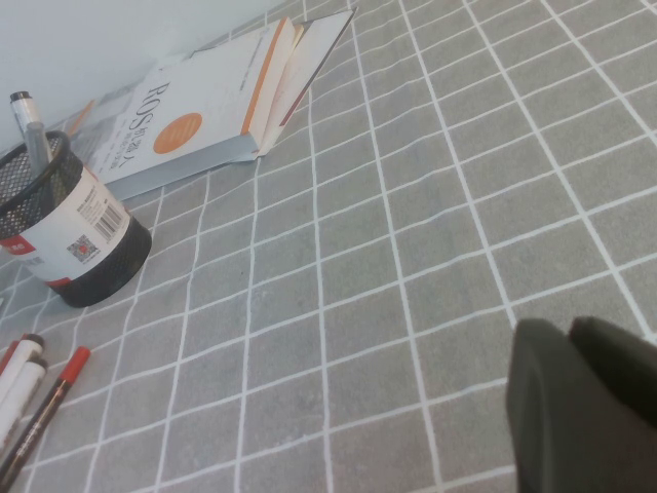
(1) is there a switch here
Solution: No
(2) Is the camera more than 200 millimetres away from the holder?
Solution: Yes
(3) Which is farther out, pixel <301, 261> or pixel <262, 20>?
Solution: Pixel <262, 20>
